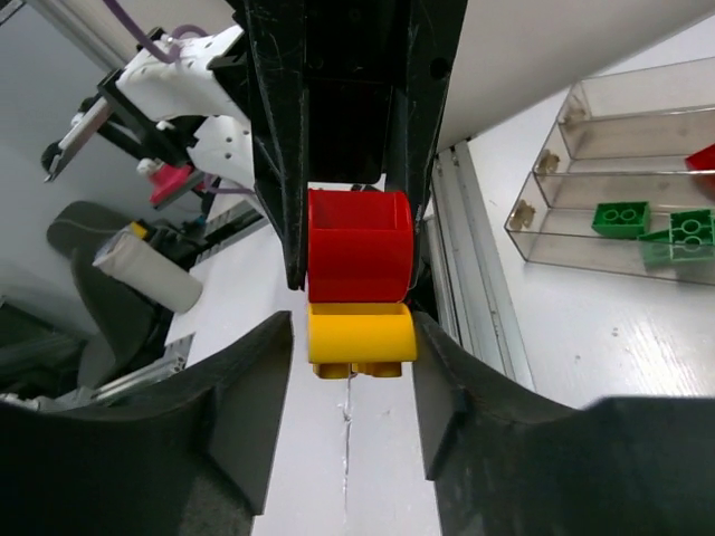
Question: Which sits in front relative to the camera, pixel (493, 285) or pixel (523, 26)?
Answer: pixel (493, 285)

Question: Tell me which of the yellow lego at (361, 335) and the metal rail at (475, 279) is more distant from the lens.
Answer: the metal rail

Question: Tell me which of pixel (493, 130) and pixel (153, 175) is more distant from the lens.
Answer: pixel (153, 175)

